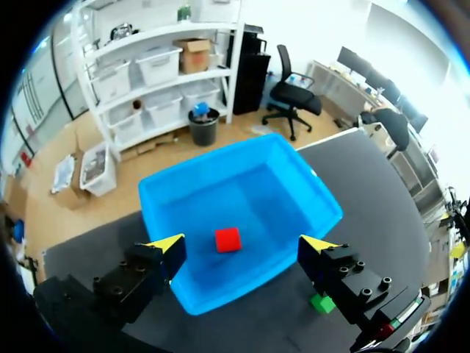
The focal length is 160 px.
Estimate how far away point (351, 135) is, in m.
0.437
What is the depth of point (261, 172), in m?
0.283
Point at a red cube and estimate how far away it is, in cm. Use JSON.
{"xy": [228, 238], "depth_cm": 18.5}
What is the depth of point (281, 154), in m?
0.249
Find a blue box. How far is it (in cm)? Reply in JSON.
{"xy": [177, 180], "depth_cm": 19.8}
